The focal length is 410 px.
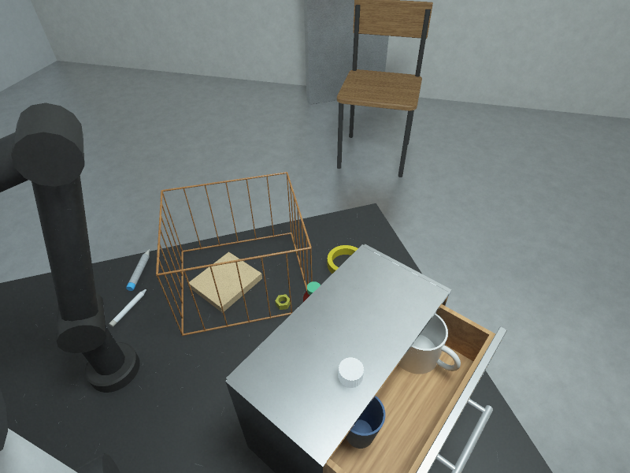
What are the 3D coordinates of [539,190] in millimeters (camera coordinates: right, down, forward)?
(1301, -267, 2392)

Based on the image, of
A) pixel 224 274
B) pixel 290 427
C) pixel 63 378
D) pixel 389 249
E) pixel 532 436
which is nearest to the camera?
pixel 290 427

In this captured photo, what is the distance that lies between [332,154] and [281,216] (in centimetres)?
67.2

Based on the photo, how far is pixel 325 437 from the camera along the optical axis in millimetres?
542

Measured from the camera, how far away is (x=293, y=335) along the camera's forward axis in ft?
2.146

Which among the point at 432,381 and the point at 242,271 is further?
the point at 242,271

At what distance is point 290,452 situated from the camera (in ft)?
1.927

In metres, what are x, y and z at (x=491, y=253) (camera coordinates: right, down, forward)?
(0.867, 0.083, 2.036)

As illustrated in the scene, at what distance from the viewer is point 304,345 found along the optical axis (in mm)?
641

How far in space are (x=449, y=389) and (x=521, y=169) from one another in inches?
86.87

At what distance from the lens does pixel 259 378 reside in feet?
1.976

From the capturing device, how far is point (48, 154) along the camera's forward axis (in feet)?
1.694

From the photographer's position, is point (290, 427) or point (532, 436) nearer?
point (290, 427)

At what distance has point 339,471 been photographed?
541mm

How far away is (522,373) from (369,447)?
1187 millimetres

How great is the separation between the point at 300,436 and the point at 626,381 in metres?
1.583

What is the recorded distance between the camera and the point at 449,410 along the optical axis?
59.7 cm
